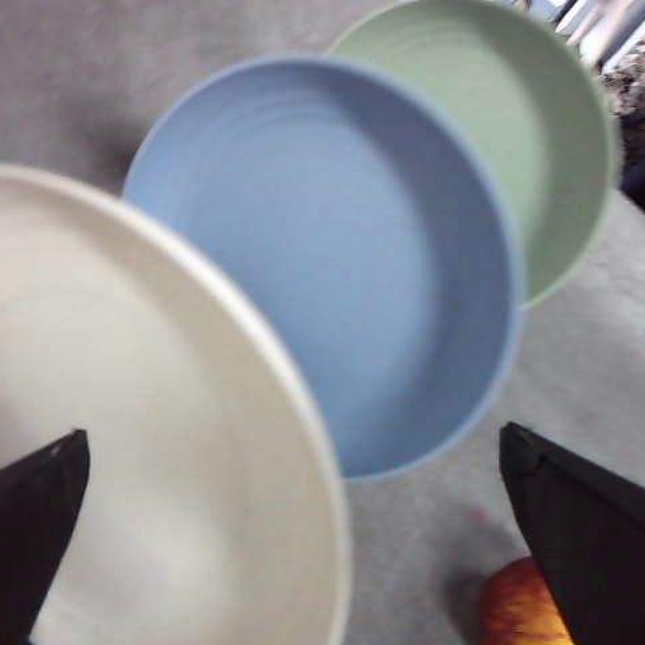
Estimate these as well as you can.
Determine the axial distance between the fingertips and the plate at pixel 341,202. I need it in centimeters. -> Approximately 17.4 centimeters.
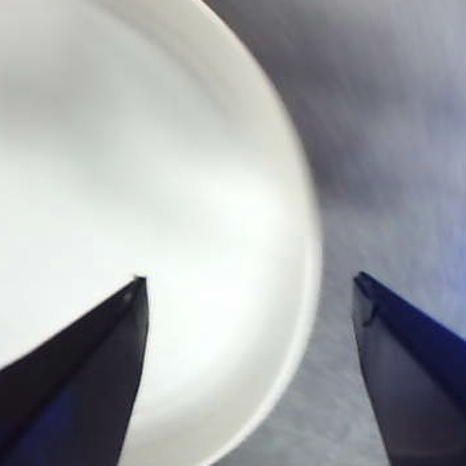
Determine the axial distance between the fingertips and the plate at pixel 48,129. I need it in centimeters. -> Approximately 8.9 centimeters.
